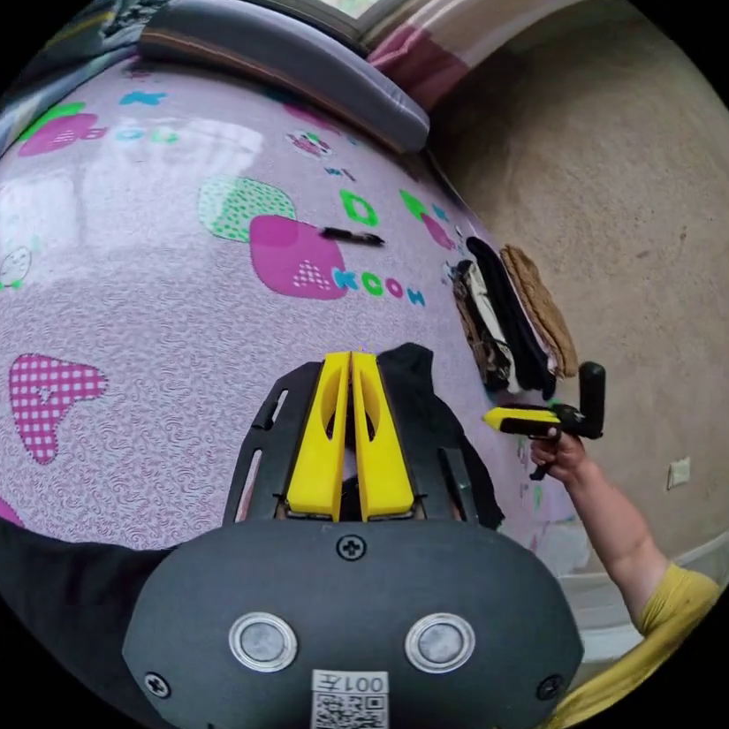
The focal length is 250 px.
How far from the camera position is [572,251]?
0.60m

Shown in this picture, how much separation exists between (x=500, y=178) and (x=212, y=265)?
1.07m

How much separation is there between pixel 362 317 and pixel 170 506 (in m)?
0.32

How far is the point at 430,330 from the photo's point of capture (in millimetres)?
458

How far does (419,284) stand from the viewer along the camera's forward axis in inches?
19.05

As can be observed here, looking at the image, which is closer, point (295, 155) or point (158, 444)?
point (158, 444)

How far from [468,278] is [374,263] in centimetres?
25.0

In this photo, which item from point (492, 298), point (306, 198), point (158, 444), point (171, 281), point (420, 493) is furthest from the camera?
point (492, 298)

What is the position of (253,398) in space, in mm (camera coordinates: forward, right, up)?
(224, -107, -33)

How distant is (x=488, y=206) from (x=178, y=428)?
45.21 inches

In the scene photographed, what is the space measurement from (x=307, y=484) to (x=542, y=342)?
1.735 feet

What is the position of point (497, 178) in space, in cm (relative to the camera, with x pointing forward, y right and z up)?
(74.0, 54.0, 74.2)

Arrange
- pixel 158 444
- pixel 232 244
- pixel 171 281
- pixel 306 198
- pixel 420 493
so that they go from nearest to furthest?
pixel 420 493
pixel 158 444
pixel 171 281
pixel 232 244
pixel 306 198

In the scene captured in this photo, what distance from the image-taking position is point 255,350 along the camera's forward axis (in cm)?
23.9

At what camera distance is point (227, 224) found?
0.25 metres

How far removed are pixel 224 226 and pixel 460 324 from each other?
50.9 centimetres

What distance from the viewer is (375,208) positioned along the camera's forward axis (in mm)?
479

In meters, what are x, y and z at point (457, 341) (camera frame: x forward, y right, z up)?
(0.518, 0.202, 0.050)

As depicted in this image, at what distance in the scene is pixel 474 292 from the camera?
0.51 metres

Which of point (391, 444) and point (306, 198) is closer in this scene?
point (391, 444)

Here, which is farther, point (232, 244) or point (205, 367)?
point (232, 244)

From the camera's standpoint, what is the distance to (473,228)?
86.4cm

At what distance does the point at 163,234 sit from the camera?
196mm
